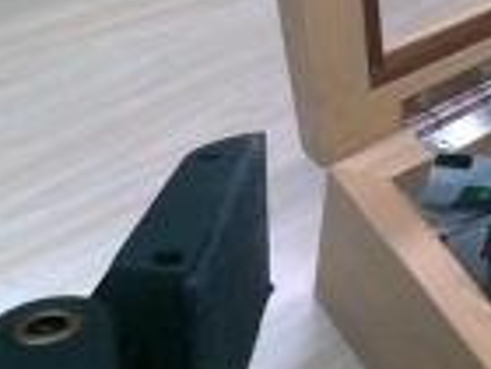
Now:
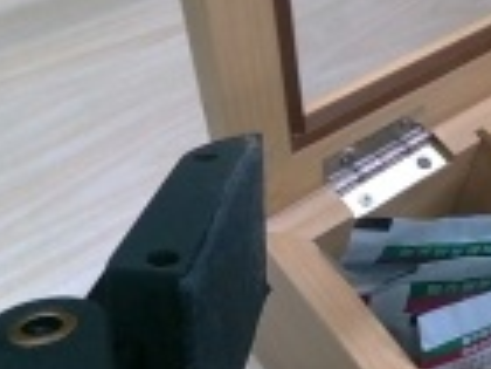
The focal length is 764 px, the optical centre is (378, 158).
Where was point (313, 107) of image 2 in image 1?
[393, 46]
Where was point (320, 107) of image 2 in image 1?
[400, 46]
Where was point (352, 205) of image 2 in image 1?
[430, 148]
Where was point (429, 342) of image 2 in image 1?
out of view
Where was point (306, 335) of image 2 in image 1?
[380, 276]
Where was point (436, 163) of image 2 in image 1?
out of view
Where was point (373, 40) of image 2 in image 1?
out of view
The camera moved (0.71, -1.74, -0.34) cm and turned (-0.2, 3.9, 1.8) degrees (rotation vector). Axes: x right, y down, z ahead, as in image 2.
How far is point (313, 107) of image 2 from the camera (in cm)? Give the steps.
Same point in image 1: (393, 46)
Lens distortion: small
With the camera's turn undone = (393, 46) rotated by (0.2, -3.9, -1.8) degrees = (337, 44)
Shift in y = 44 - 107 = -63 px
Pixels from centre = 44 - 158 = -114 px
Depth = (focal length × move down - pixels from centre × move ahead) / shift = (764 × (-1.74) - (-114) × (-0.34)) / (-63) = (-1329.36 - 38.76) / (-63) = -1368.12 / (-63) = 21.7 cm
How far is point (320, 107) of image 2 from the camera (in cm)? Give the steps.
Same point in image 1: (400, 46)
Lens distortion: small
With the camera's turn undone = (400, 46) rotated by (0.2, -3.9, -1.8) degrees = (344, 43)
Shift in y = 43 - 107 = -64 px
Pixels from centre = 43 - 158 = -115 px
Depth = (focal length × move down - pixels from centre × move ahead) / shift = (764 × (-1.74) - (-115) × (-0.34)) / (-64) = (-1329.36 - 39.1) / (-64) = -1368.46 / (-64) = 21.4 cm
